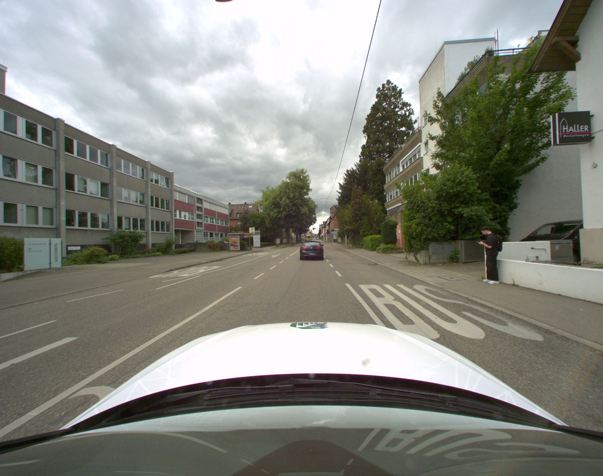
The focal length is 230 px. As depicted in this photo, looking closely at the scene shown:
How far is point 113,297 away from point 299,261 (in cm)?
988

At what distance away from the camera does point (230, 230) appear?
59137 millimetres

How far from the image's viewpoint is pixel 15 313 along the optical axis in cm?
556

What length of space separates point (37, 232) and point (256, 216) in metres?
38.2

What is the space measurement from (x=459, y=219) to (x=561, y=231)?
4102 millimetres

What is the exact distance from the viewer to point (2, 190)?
15.7m

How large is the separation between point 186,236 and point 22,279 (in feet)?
107

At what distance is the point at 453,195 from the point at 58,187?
96.0 feet

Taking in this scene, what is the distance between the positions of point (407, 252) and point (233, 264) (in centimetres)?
1145

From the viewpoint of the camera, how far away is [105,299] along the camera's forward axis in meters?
6.70

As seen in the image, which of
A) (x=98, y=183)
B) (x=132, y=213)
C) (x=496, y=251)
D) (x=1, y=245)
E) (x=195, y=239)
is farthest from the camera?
(x=195, y=239)

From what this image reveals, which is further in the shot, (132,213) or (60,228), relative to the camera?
(132,213)

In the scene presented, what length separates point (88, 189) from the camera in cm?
2425

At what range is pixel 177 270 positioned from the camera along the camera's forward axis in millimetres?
13770

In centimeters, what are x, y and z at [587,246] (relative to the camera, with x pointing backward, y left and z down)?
(-712, -889, 31)

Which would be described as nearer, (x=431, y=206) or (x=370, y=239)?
(x=431, y=206)

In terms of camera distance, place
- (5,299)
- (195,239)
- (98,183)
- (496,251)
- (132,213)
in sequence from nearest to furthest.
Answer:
1. (496,251)
2. (5,299)
3. (98,183)
4. (132,213)
5. (195,239)

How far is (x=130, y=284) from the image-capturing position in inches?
370

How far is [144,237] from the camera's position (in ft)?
83.2

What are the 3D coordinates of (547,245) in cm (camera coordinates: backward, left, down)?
(-711, -764, 29)

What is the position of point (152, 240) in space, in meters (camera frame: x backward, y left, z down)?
(-29.90, 20.28, 0.51)

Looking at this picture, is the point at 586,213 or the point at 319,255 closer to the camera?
the point at 586,213

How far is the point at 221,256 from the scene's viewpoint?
23219 millimetres
